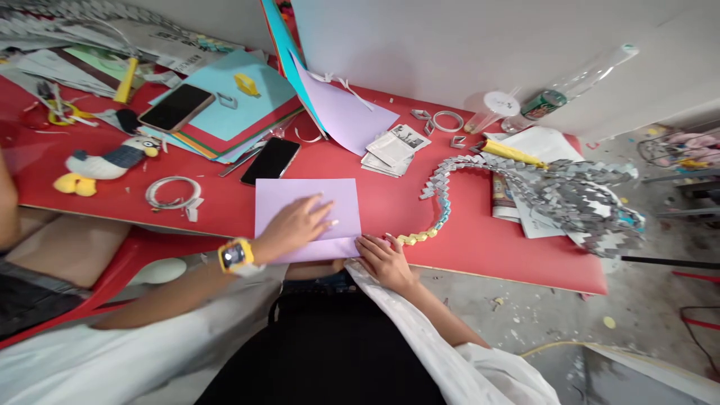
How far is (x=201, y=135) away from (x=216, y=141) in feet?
0.141

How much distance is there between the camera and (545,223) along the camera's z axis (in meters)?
0.433

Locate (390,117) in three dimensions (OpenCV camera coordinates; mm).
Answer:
(73, -311, 477)

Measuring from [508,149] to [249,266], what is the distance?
629mm

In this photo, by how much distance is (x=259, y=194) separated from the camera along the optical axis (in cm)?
36.6

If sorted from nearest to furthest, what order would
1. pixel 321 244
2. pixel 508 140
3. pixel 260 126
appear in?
pixel 321 244 → pixel 260 126 → pixel 508 140

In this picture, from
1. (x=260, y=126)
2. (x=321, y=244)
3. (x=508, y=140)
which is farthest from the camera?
(x=508, y=140)

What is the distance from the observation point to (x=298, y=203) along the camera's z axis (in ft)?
0.949

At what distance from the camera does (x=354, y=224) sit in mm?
382

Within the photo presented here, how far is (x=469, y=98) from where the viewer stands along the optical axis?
1.553 feet

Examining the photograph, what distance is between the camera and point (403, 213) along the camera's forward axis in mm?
412

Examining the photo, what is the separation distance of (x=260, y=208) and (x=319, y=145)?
23.7cm

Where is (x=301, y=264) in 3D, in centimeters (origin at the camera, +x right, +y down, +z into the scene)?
(-16.1, 20.8, 45.4)

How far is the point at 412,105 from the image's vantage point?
50.3 centimetres

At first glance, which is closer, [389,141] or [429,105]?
[389,141]

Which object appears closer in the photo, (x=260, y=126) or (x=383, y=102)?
(x=260, y=126)

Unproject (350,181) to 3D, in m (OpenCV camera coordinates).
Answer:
(-0.031, -0.069, 0.407)

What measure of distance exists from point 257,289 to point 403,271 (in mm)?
351

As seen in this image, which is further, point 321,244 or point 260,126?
point 260,126

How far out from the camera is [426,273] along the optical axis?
100.8cm

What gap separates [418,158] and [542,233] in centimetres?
38.5

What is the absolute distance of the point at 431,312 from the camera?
31.1cm

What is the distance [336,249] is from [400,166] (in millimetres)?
292
